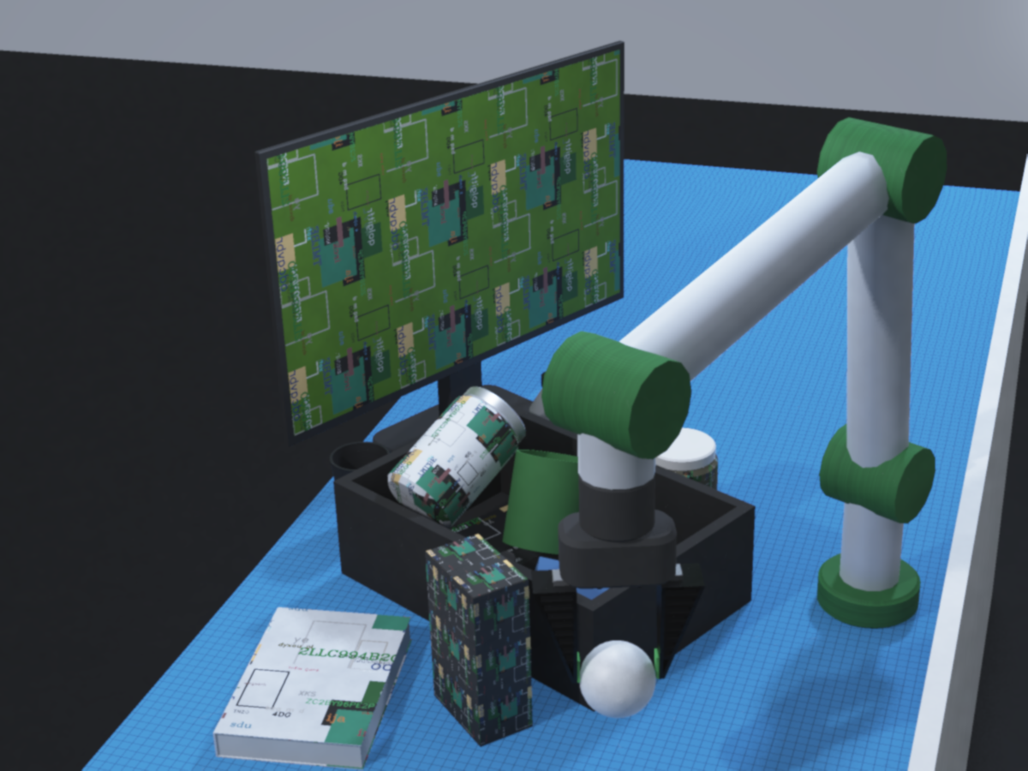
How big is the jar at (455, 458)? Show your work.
Real size ≈ 15.4 cm
Opposite edges: (411, 510), (504, 402)
Apparent size = √((504 - 411)² + (510 - 402)²) = 143 px
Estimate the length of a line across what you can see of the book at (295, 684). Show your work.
Real size ≈ 15.1 cm
Opposite edges: (240, 680), (390, 693)
Apparent size = √((390 - 240)² + (693 - 680)²) = 151 px
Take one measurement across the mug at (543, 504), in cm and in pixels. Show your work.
Real size ≈ 10.8 cm
Opposite edges: (536, 551), (551, 452)
Apparent size = √((551 - 536)² + (551 - 452)²) = 100 px
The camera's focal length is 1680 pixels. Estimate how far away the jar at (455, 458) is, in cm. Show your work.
Depth = focal length × real size / apparent size = 1680 × 15.4 / 143 = 180.9 cm
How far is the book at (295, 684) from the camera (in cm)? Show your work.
Depth = focal length × real size / apparent size = 1680 × 15.1 / 151 = 168.0 cm
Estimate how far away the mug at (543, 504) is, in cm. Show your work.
Depth = focal length × real size / apparent size = 1680 × 10.8 / 100 = 181.4 cm
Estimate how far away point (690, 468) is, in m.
1.86
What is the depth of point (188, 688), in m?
1.72
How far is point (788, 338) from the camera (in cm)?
242.2
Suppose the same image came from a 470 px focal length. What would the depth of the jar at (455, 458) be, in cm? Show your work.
Depth = focal length × real size / apparent size = 470 × 15.4 / 143 = 50.6 cm
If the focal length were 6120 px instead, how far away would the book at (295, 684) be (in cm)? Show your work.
Depth = focal length × real size / apparent size = 6120 × 15.1 / 151 = 612.0 cm
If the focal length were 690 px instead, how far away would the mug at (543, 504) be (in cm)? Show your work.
Depth = focal length × real size / apparent size = 690 × 10.8 / 100 = 74.5 cm
